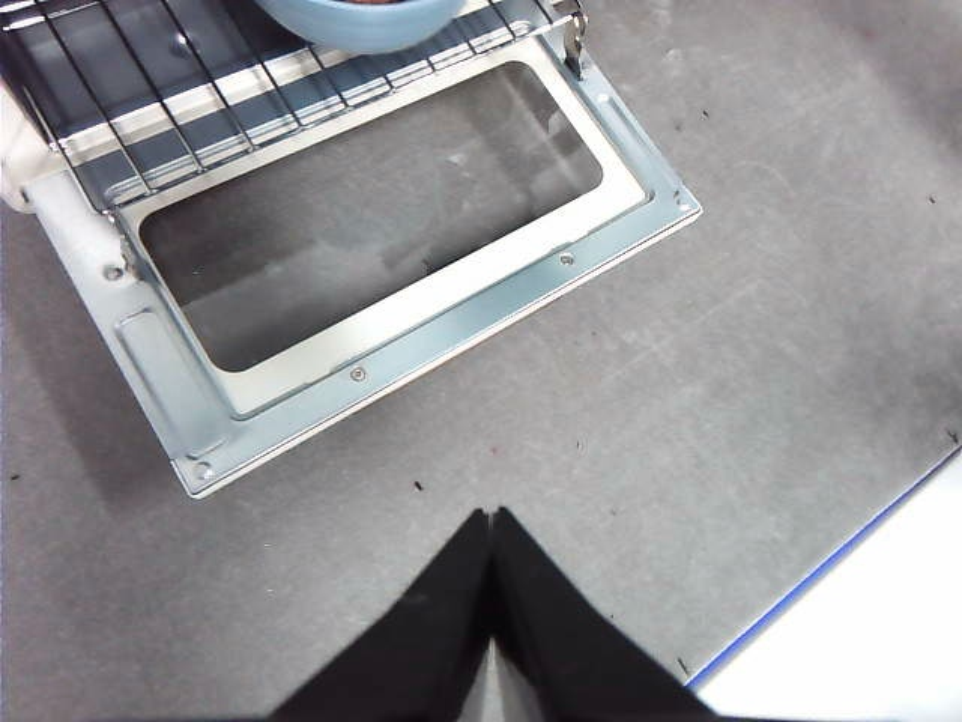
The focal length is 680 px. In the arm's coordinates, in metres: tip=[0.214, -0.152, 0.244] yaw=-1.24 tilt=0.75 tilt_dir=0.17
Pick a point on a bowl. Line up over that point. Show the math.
Bowl: pixel (363, 29)
Going straight down, the gripper lands at: (427, 595)
Offset right in the image ≈ -0.042 m
Offset up in the image ≈ 0.229 m
Image right, in the arm's axes = (cos(yaw), sin(yaw)) = (cos(-1.24), sin(-1.24)) = (0.325, -0.946)
Image up, in the arm's axes = (-sin(yaw), cos(yaw)) = (0.946, 0.325)
Move = offset right * image right + offset up * image up = -0.042 * (0.325, -0.946) + 0.229 * (0.946, 0.325) = (0.203, 0.114) m
Goal = tip + move = (0.214, -0.152) + (0.203, 0.114) = (0.417, -0.038) m
Length of the move = sqrt(0.203^2 + 0.114^2) = 0.233 m
Lined up before moving (within 0.02 m)? 0.233 >= 0.02, so no
